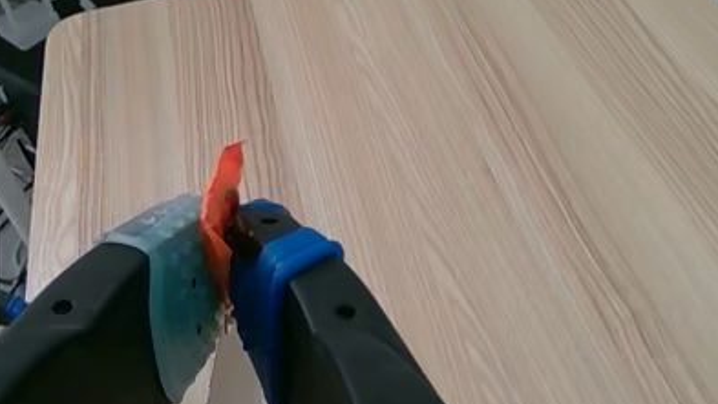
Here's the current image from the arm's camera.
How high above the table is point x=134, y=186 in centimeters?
0.0 cm
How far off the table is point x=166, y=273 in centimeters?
30.9 cm
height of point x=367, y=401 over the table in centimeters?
32.5 cm
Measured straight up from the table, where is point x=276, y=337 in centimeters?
30.5 cm
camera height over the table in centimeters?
39.4 cm
